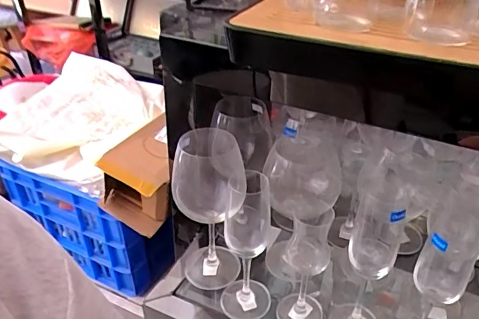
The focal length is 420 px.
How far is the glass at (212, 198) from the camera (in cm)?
58.5
